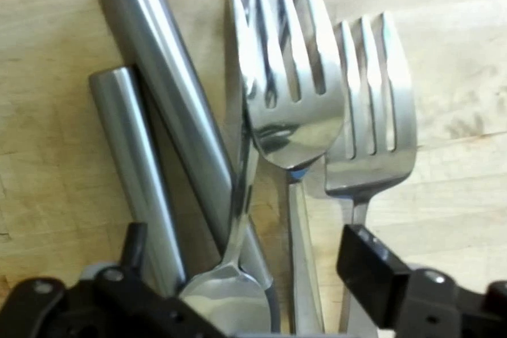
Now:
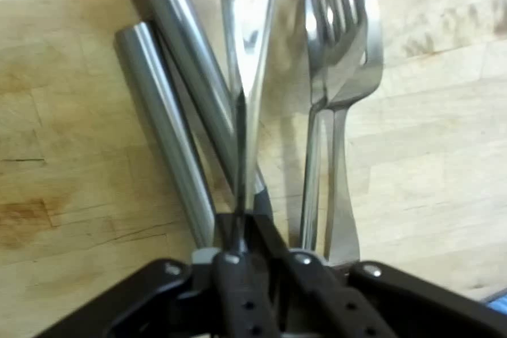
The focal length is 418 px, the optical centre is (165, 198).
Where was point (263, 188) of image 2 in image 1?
[268, 286]
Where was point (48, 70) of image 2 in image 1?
[16, 135]
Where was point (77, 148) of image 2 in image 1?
[48, 223]
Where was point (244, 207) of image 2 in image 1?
moved
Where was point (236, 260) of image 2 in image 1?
on the gripper
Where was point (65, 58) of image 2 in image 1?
[36, 123]
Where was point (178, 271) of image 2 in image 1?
on the gripper
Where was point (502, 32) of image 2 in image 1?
out of view
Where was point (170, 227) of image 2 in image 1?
hidden
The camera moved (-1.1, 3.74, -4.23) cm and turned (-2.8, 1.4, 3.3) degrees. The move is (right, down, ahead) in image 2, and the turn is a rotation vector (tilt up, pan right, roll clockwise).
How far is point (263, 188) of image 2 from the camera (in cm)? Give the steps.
In image 1: (268, 286)
Lens distortion: small
With the camera's turn undone = (268, 286) rotated by (2.8, -1.4, -3.3) degrees = (261, 259)
Disparity in y = 259 − 188 = 71 px
Pixels from centre = 259 − 198 = 61 px
Depth = (focal length × move down − pixels from centre × move ahead) / disparity = (418 × 3.74 − 61 × (-4.23)) / 71 = (1563.32 − (-258.03)) / 71 = 1821.35 / 71 = 25.7 cm
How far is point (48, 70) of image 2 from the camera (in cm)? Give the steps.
In image 1: (16, 135)
Lens distortion: small
With the camera's turn undone = (16, 135) rotated by (2.8, -1.4, -3.3) degrees = (-1, 122)
Disparity in y = 122 − 70 = 52 px
Pixels from centre = 122 − 198 = -76 px
Depth = (focal length × move down − pixels from centre × move ahead) / disparity = (418 × 3.74 − (-76) × (-4.23)) / 52 = (1563.32 − 321.48) / 52 = 1241.84 / 52 = 23.9 cm
